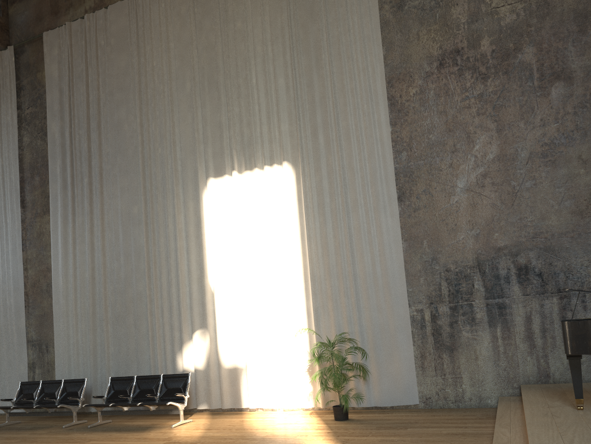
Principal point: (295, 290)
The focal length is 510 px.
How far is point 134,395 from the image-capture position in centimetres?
916

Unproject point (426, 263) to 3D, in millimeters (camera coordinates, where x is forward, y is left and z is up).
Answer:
(8243, -2124, 435)

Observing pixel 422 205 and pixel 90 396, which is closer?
pixel 422 205

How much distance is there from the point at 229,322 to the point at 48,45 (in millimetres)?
7894

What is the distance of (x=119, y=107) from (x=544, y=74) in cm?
807

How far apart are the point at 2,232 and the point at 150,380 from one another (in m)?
5.91

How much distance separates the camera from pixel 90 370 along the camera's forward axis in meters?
10.6

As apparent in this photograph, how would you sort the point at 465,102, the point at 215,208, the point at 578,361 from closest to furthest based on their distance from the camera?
1. the point at 578,361
2. the point at 465,102
3. the point at 215,208

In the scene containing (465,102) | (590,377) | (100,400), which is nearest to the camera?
(590,377)

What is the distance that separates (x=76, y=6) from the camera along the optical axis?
11.5 meters

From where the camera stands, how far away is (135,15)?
1058 centimetres

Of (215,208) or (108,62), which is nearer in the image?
(215,208)

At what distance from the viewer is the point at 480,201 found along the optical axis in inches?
313

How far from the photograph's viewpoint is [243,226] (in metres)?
9.44

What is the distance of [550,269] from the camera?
7.53m

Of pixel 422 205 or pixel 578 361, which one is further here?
pixel 422 205

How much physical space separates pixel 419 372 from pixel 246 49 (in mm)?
6641

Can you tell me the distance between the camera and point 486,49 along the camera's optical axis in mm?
8016

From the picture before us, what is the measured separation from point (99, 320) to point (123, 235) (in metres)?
1.87

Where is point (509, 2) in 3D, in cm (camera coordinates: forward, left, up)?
(792, -335, 449)

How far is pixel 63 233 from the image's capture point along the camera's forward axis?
36.5 ft

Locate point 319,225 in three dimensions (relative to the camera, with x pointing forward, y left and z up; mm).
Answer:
(8839, -417, 1140)

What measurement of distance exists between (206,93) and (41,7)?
18.2 ft
